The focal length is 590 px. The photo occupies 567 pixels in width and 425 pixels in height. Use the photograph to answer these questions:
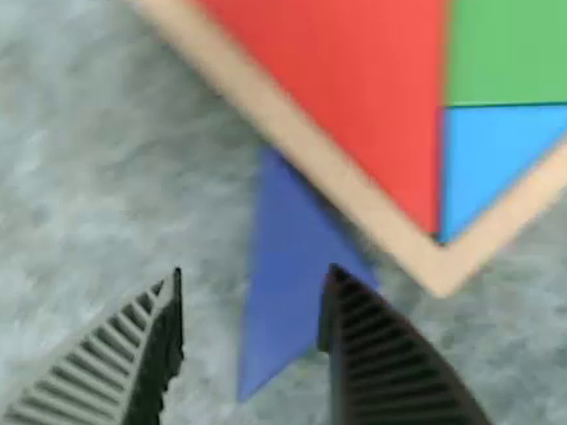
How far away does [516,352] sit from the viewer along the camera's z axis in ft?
0.55

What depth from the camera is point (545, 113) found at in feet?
0.47

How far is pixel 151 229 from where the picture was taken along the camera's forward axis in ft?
0.52

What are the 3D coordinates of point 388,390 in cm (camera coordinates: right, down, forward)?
(1.5, 2.7, 9.2)

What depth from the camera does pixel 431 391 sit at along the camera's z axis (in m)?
0.09

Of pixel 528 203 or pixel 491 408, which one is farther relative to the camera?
pixel 491 408

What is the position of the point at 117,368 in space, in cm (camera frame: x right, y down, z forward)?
(-2.7, 2.5, 9.5)

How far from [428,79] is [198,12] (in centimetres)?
5.5

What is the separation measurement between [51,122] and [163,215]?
39mm

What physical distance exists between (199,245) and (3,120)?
0.206ft

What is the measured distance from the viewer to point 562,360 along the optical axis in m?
0.17

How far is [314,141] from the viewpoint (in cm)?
14.4

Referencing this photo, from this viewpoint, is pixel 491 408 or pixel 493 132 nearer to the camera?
pixel 493 132

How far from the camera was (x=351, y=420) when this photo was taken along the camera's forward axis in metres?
0.09

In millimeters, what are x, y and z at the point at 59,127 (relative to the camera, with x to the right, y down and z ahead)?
(-60, -23, 154)

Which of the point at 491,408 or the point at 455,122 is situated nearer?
the point at 455,122

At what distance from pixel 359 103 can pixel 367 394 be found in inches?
2.85

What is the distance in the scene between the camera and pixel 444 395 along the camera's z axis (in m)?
0.09

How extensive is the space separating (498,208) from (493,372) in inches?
1.90

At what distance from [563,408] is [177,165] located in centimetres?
12.4

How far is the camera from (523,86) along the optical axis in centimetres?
14.0

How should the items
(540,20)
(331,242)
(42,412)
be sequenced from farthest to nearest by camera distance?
(331,242), (540,20), (42,412)

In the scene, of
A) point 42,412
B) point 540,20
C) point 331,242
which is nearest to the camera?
point 42,412
